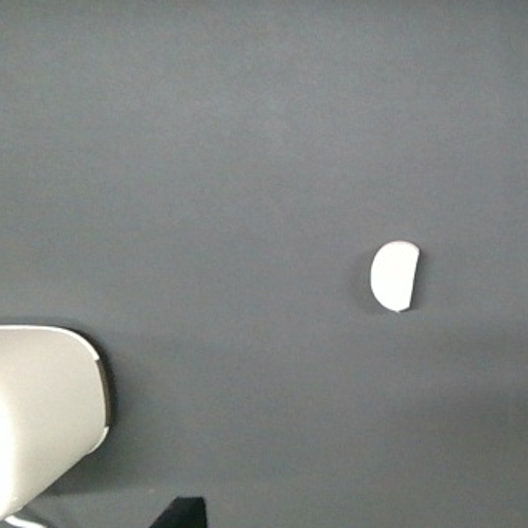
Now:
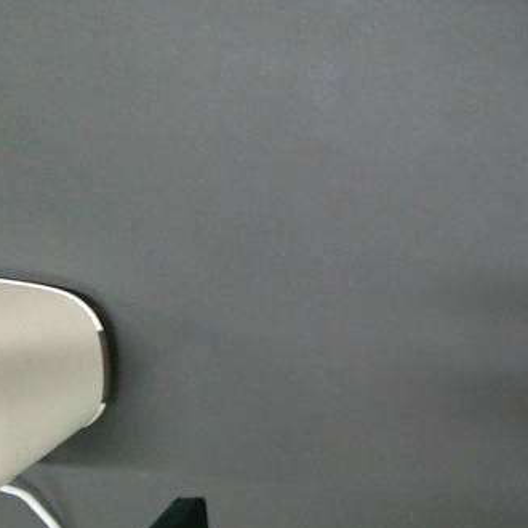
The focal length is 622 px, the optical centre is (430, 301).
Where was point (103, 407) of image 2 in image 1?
[106, 430]
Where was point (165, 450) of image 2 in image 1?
[168, 463]
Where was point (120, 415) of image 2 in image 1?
[122, 437]
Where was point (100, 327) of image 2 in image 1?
[97, 356]
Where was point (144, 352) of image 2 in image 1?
[139, 375]
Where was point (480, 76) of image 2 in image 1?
[404, 94]
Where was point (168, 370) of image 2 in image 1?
[163, 388]
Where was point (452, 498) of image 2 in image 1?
[432, 466]
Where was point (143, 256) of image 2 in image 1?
[129, 288]
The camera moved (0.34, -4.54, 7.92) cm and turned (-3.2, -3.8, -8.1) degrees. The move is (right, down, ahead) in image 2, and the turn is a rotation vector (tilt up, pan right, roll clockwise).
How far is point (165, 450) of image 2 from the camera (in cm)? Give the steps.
Same point in image 1: (168, 463)
Lens distortion: small
Corrected for the turn = (168, 463) rotated by (3.2, 3.8, 8.1) degrees = (201, 389)
Parallax in y = 389 − 450 = -61 px
Pixels from centre = 389 − 301 = 88 px
Depth = (focal length × move down − pixels from centre × move ahead) / parallax = (622 × (-4.54) − 88 × 7.92) / (-61) = (-2823.88 − 696.96) / (-61) = -3520.84 / (-61) = 57.7 cm
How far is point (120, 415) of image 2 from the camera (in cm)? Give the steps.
Same point in image 1: (122, 437)
Lens distortion: small
Corrected for the turn = (122, 437) rotated by (3.2, 3.8, 8.1) degrees = (161, 358)
Parallax in y = 358 − 415 = -57 px
Pixels from centre = 358 − 301 = 57 px
Depth = (focal length × move down − pixels from centre × move ahead) / parallax = (622 × (-4.54) − 57 × 7.92) / (-57) = (-2823.88 − 451.44) / (-57) = -3275.32 / (-57) = 57.5 cm
